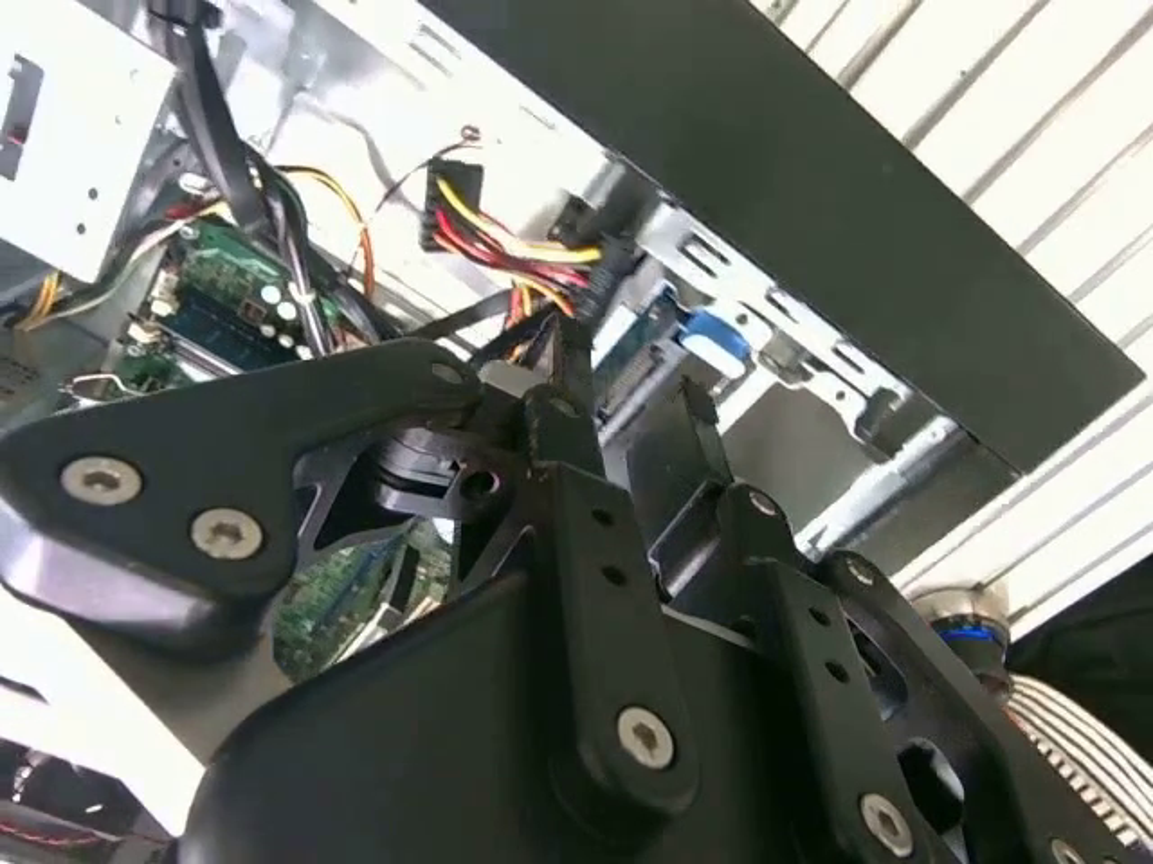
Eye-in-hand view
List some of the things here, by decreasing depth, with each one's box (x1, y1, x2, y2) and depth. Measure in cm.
1. green circuit board: [97, 221, 447, 680], 33.0 cm
2. black cable: [409, 290, 512, 340], 29.7 cm
3. black cable: [326, 281, 404, 344], 28.3 cm
4. black cable: [254, 155, 335, 356], 25.1 cm
5. black cable: [148, 0, 270, 232], 18.5 cm
6. black cable connector: [420, 158, 485, 254], 18.5 cm
7. red and yellow wire: [436, 178, 602, 265], 16.8 cm
8. black cable connector: [571, 238, 638, 331], 15.7 cm

